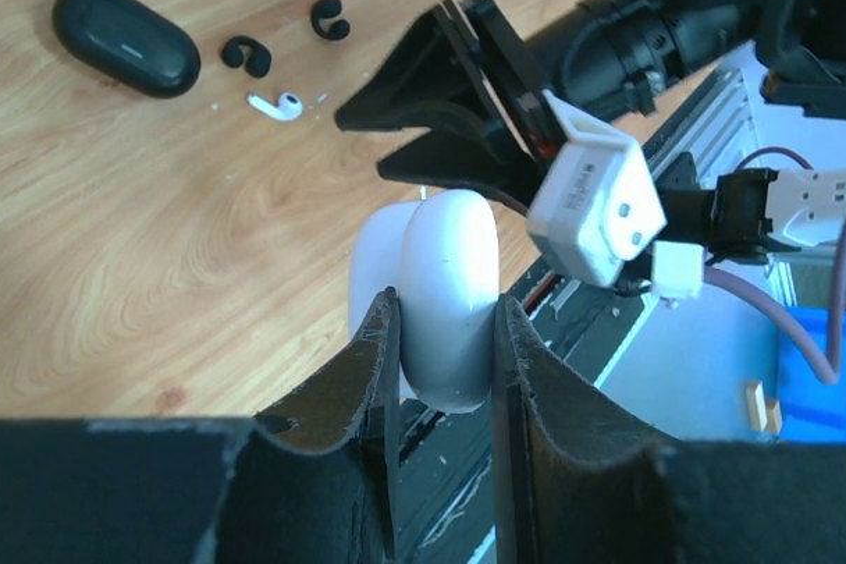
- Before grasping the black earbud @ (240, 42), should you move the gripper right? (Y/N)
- N
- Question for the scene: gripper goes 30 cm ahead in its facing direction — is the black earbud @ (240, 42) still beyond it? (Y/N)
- N
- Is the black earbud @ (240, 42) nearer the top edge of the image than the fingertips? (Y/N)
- Y
